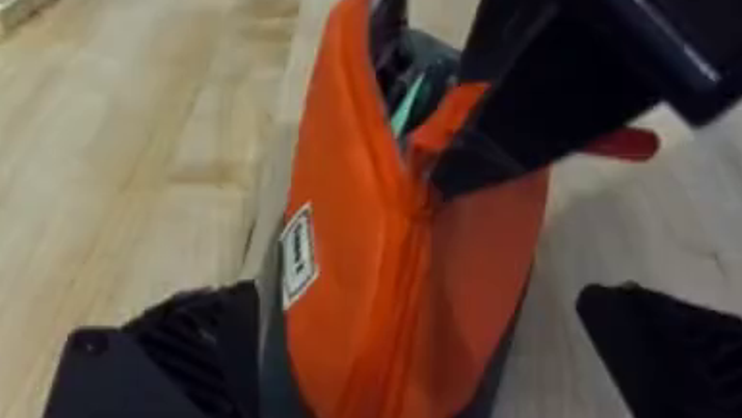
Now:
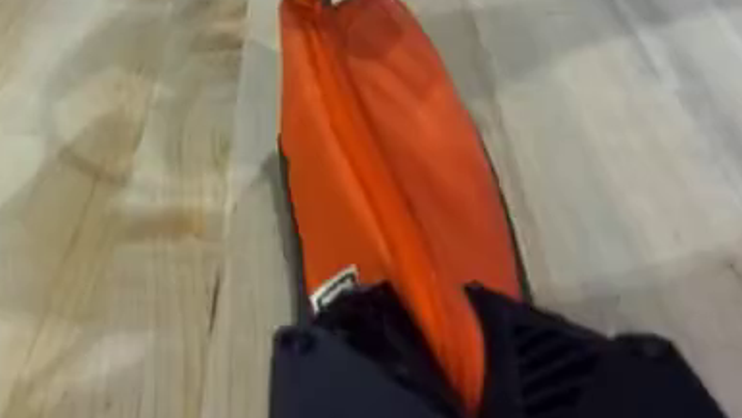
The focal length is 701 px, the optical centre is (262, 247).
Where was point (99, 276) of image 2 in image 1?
[149, 210]
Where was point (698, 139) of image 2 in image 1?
[699, 155]
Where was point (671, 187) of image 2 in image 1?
[669, 191]
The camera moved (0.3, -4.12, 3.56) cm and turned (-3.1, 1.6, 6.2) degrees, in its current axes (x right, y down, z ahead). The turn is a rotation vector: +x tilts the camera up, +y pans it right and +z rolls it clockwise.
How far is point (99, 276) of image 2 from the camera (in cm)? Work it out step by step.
In image 1: (149, 210)
Lens distortion: small
Corrected for the turn = (149, 210) rotated by (3.1, -1.6, -6.2) degrees = (123, 185)
Disparity in y = 185 − 276 = -91 px
Pixels from centre = 185 − 247 = -62 px
Depth = (focal length × move down − pixels from centre × move ahead) / disparity = (701 × (-4.12) − (-62) × 3.56) / (-91) = (-2888.12 − (-220.72)) / (-91) = -2667.4 / (-91) = 29.3 cm
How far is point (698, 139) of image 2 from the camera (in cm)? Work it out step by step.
In image 1: (699, 155)
Lens distortion: small
Corrected for the turn = (699, 155) rotated by (3.1, -1.6, -6.2) degrees = (662, 73)
Disparity in y = 73 − 139 = -66 px
Pixels from centre = 73 − 247 = -174 px
Depth = (focal length × move down − pixels from centre × move ahead) / disparity = (701 × (-4.12) − (-174) × 3.56) / (-66) = (-2888.12 − (-619.44)) / (-66) = -2268.68 / (-66) = 34.4 cm
